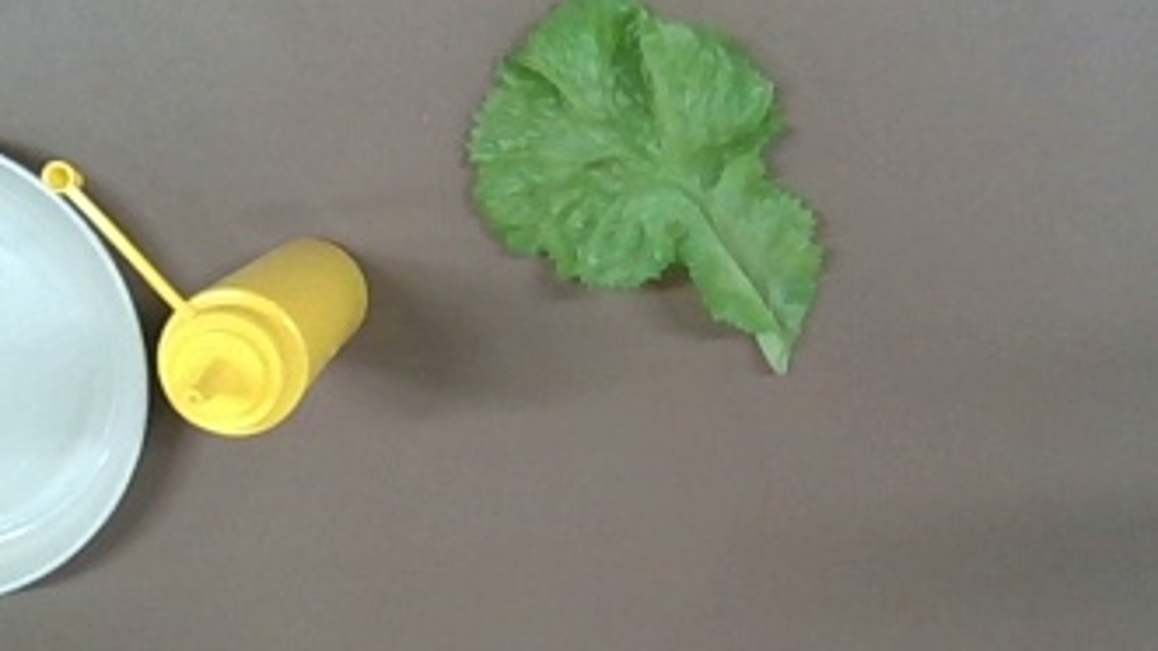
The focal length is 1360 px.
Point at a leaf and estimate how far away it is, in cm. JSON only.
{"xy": [620, 131], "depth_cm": 53.7}
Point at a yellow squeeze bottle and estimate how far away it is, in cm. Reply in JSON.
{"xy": [250, 341], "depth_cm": 41.0}
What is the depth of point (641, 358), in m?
0.56
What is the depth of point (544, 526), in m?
0.57
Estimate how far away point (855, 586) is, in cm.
57.8
